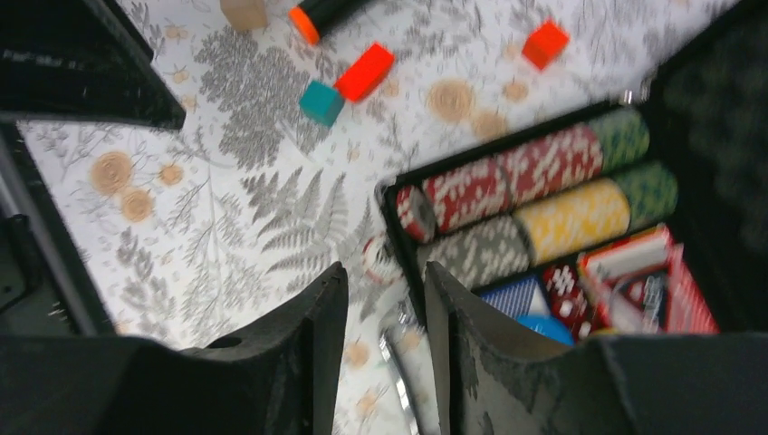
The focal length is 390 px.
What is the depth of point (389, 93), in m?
0.338
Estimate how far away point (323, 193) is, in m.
0.326
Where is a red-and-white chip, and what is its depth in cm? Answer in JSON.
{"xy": [467, 194], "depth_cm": 26.9}
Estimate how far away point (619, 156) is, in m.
0.271
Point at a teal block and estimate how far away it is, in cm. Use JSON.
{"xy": [321, 101], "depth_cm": 31.4}
